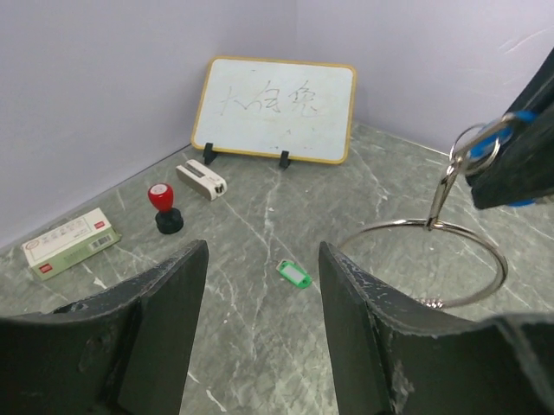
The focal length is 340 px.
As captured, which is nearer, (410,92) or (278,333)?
(278,333)

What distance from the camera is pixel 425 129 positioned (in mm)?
730

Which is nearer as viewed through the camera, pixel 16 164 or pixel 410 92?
pixel 16 164

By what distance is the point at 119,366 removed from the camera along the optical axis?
0.068 metres

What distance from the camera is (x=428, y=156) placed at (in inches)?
26.14

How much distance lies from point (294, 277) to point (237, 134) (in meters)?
0.320

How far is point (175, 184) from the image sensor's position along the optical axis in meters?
0.617

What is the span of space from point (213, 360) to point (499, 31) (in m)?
0.670

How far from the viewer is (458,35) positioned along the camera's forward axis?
1.967ft

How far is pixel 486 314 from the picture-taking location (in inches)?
16.18

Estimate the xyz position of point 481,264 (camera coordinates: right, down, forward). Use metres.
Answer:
(0.285, 0.077, 0.466)

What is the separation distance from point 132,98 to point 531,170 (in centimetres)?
62.2

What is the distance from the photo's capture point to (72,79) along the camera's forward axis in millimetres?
507

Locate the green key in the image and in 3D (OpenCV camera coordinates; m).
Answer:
[294, 274], at (0.025, 0.087, 0.459)

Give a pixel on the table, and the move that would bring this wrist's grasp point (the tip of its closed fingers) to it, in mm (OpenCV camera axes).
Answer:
(260, 216), offset (-27, -8, 400)

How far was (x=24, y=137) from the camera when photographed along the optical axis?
0.491 metres

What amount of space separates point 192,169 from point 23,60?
0.277m

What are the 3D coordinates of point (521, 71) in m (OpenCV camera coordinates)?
(0.416, -0.235, 0.568)

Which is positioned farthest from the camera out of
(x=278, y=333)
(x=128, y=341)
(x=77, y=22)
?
(x=77, y=22)
